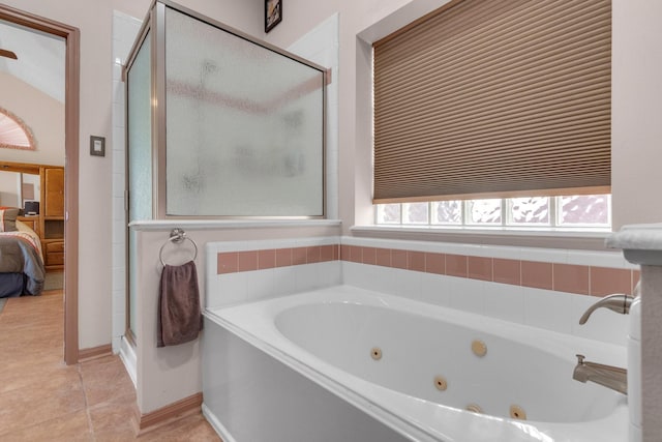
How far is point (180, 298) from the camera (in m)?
1.358
